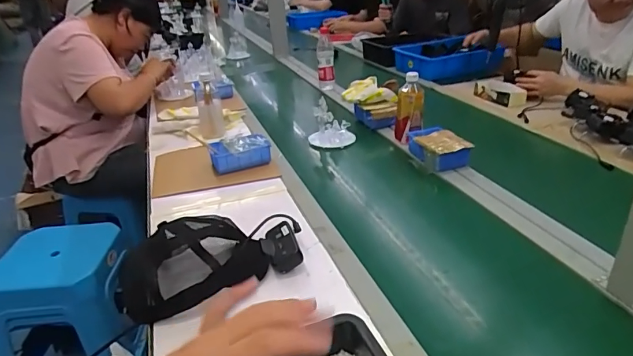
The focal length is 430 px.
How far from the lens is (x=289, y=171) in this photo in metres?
1.045

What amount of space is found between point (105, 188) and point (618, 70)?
180.0cm

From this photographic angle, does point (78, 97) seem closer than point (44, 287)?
No

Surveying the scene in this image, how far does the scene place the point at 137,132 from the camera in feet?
5.339

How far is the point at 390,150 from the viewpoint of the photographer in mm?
1332

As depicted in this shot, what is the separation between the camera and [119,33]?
1.525 m

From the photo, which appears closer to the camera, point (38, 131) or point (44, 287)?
point (44, 287)

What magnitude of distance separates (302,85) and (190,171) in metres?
0.969

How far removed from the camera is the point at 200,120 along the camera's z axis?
4.276ft

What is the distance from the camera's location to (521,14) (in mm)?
1926

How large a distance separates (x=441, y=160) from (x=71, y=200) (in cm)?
133.5

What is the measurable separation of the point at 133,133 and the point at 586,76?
161.3cm

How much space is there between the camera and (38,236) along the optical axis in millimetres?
1295

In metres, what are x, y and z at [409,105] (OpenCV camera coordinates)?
(0.241, -0.187, 1.121)

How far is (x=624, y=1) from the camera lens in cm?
127.2

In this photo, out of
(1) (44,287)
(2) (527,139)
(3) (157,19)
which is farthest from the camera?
(3) (157,19)

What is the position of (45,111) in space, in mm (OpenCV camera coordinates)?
(-911, -225, 1461)

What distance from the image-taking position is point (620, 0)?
1271mm

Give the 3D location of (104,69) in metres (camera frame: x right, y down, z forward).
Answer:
(-0.703, -0.360, 1.437)

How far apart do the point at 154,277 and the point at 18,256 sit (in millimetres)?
856

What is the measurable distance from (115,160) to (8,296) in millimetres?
589

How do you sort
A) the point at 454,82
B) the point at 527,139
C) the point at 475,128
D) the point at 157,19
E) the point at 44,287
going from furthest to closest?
the point at 454,82 → the point at 157,19 → the point at 475,128 → the point at 527,139 → the point at 44,287

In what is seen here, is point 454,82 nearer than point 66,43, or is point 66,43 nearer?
point 66,43
